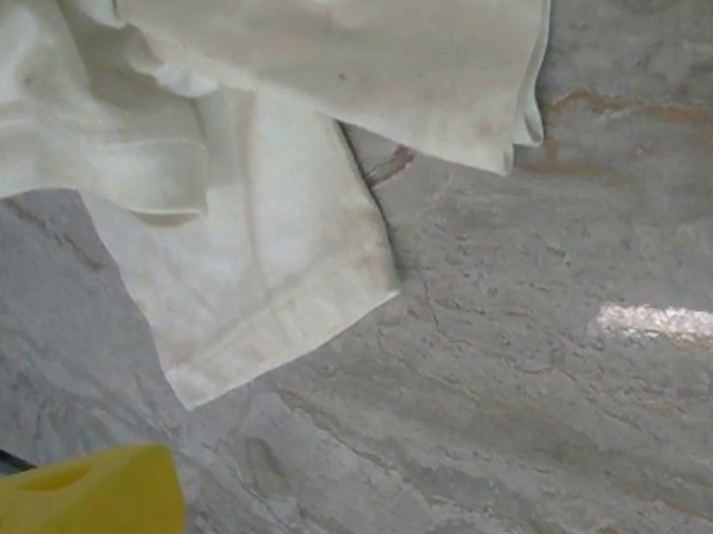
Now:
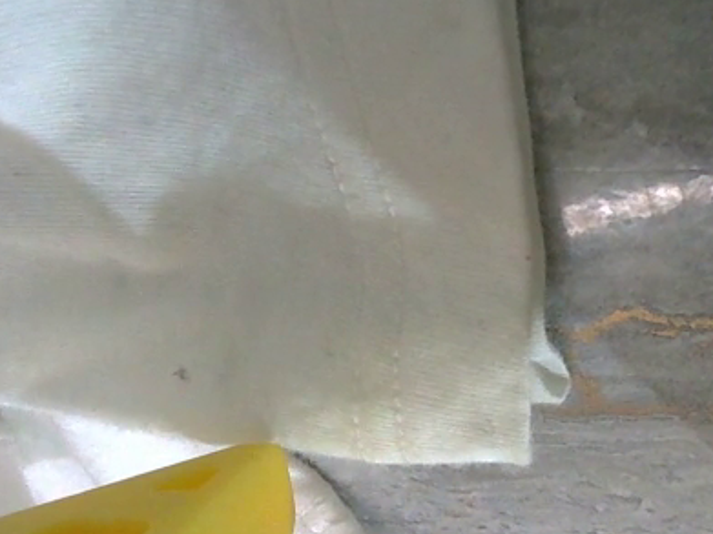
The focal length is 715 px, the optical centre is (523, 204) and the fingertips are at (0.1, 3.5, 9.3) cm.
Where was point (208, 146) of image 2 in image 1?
out of view
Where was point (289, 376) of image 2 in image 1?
[397, 84]
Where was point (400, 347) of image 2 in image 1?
[457, 73]
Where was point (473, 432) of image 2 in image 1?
[479, 133]
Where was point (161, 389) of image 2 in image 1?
[329, 82]
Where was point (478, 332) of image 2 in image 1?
[500, 75]
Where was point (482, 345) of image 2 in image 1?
[499, 76]
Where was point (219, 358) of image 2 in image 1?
[364, 72]
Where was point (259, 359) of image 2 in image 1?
[384, 76]
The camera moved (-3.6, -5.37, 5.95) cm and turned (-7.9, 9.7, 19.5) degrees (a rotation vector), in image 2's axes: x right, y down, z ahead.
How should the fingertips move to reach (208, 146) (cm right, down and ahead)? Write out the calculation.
In image 1: out of view, so can't triangulate
Estimated depth ≈ 8.4 cm
Right of the camera = (x - centre x) · depth / focal length = (208 - 523) · 8.4 / 715 = -3.7 cm
Down from the camera = (y - centre y) · depth / focal length = (146 - 204) · 8.4 / 715 = -0.7 cm
Offset = (right, down, depth) - fingertips = (-3.7, -0.7, 8.4) - (0.1, 3.5, 9.3) = (-3.8, -4.2, -0.9) cm
Between the fingers? no
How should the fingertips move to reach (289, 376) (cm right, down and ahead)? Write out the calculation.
In image 1: (397, 84)
Lens distortion: small
Corrected for the turn = (397, 84) rotated by (7.9, -9.7, -19.5) degrees = (210, 48)
Shift in y = 48 - 376 = -328 px
Pixels from centre = 48 - 204 = -156 px
Depth = (focal length · move down - pixels from centre · move ahead) / shift = (715 · (-5.37) - (-156) · 5.95) / (-328) = (-3839.55 - (-928.2)) / (-328) = -2911.35 / (-328) = 8.9 cm
Right of the camera = (x - centre x) · depth / focal length = (289 - 523) · 8.9 / 715 = -2.9 cm
Down from the camera = (y - centre y) · depth / focal length = (376 - 204) · 8.9 / 715 = 2.1 cm
Offset = (right, down, depth) - fingertips = (-2.9, 2.1, 8.9) - (0.1, 3.5, 9.3) = (-3.0, -1.4, -0.4) cm
Between the fingers? maybe
